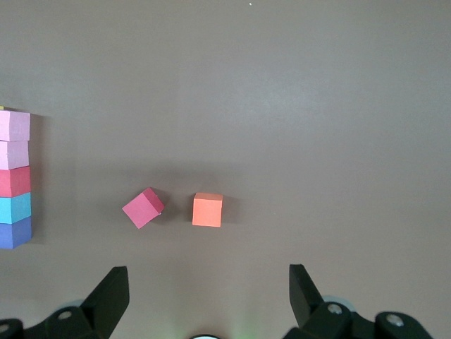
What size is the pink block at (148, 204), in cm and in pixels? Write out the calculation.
Actual size ≈ 7.4 cm
Endpoints: (130, 219), (158, 197)
Apparent size = √((158 − 130)² + (219 − 197)²) = 36 px
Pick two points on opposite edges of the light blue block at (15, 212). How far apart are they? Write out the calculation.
Actual size ≈ 5.7 cm
Endpoints: (15, 196), (15, 222)
Apparent size = 222 − 196 = 26 px
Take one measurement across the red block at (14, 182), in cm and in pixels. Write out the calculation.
Actual size ≈ 6.0 cm
Endpoints: (14, 169), (15, 195)
Apparent size = √((15 − 14)² + (195 − 169)²) = 26 px
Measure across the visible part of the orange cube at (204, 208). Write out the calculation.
Actual size ≈ 6.1 cm
Endpoints: (193, 208), (221, 210)
Apparent size = √((221 − 193)² + (210 − 208)²) = 28 px
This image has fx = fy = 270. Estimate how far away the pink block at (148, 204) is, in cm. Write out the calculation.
Depth = focal length × actual size ÷ apparent size = 270 × 7.4 ÷ 36 = 55.5 cm
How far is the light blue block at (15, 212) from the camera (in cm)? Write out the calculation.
Depth = focal length × actual size ÷ apparent size = 270 × 5.7 ÷ 26 = 59.2 cm
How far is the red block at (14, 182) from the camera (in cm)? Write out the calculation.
Depth = focal length × actual size ÷ apparent size = 270 × 6.0 ÷ 26 = 62.3 cm
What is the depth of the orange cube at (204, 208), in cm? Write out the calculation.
Depth = focal length × actual size ÷ apparent size = 270 × 6.1 ÷ 28 = 58.8 cm
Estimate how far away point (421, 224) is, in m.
0.65
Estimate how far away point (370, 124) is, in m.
0.62
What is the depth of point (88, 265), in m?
0.67
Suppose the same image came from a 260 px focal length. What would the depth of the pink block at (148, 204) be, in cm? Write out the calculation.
Depth = focal length × actual size ÷ apparent size = 260 × 7.4 ÷ 36 = 53.4 cm
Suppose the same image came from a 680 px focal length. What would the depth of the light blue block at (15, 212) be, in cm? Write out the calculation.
Depth = focal length × actual size ÷ apparent size = 680 × 5.7 ÷ 26 = 149.1 cm
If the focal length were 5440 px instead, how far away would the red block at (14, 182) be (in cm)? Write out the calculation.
Depth = focal length × actual size ÷ apparent size = 5440 × 6.0 ÷ 26 = 1255.4 cm
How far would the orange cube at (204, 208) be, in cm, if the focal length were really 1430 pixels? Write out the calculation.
Depth = focal length × actual size ÷ apparent size = 1430 × 6.1 ÷ 28 = 311.5 cm
